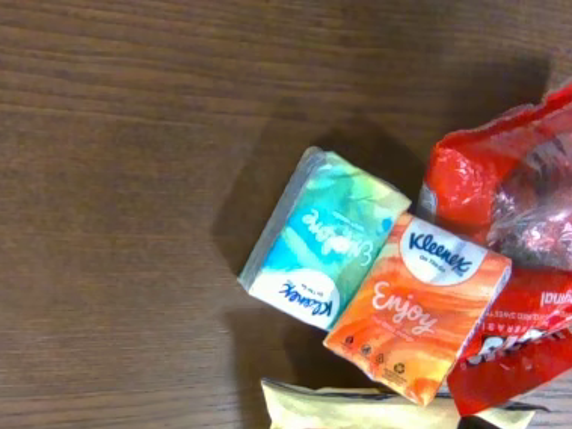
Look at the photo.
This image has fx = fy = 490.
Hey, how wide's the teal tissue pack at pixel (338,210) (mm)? 51 mm, roughly.
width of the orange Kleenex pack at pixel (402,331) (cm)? Just about 5.0 cm.
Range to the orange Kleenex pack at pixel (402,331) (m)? Looks like 0.219 m.
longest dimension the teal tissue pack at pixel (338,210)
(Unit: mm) Maybe 73 mm.
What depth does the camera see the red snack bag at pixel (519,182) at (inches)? 8.5 in from the camera.
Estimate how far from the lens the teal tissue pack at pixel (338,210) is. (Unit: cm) 22.4 cm from the camera.
